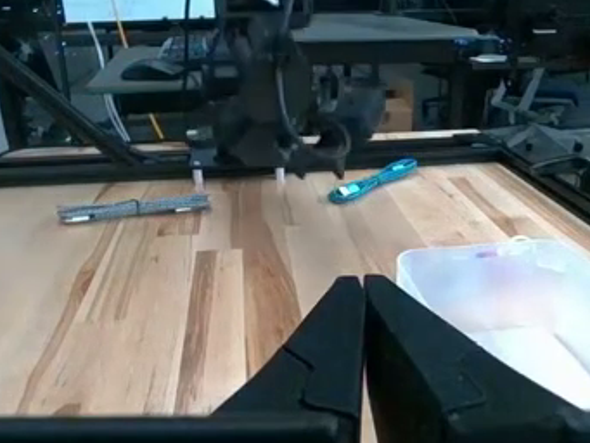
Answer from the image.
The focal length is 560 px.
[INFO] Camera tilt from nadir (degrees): 65 degrees
